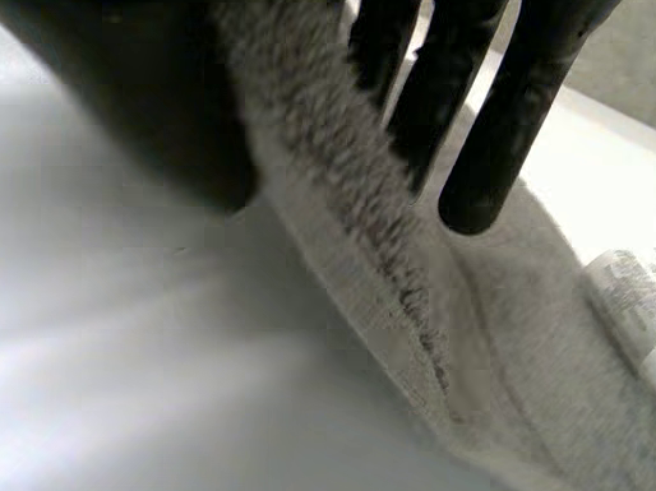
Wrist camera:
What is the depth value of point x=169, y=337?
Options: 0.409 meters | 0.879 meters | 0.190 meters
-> 0.190 meters
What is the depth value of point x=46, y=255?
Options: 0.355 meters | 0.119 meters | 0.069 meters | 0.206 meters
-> 0.206 meters
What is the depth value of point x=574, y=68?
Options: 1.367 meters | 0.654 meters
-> 0.654 meters
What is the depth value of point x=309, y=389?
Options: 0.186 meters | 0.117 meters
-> 0.186 meters
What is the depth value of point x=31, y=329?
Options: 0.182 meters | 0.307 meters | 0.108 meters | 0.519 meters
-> 0.182 meters
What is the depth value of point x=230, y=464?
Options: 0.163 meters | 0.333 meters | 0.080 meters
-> 0.163 meters
